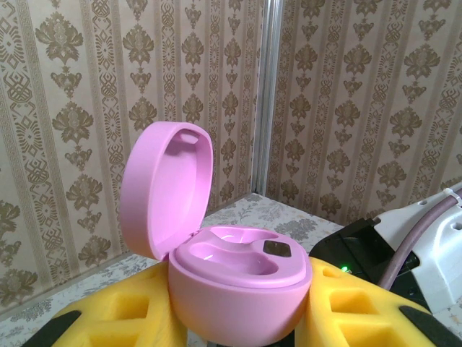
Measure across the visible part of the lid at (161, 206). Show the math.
Actual span ≈ 3.9 cm
Edge pixels: (151, 257), (179, 123)
Span in the image = √((179 − 151)² + (257 − 123)²) = 137 px
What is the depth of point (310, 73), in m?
0.788
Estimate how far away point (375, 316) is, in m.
0.061
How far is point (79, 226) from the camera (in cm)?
55.3
